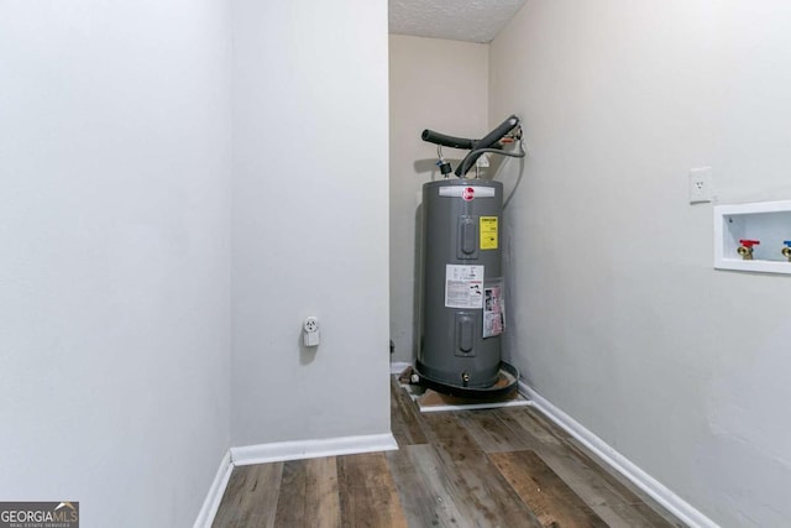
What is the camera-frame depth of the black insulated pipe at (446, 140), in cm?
256.9
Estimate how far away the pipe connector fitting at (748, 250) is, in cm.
113.9
